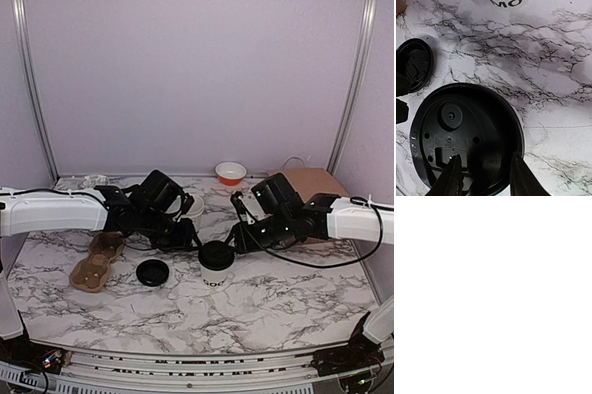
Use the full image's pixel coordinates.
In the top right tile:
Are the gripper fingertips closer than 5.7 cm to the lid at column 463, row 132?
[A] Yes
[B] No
A
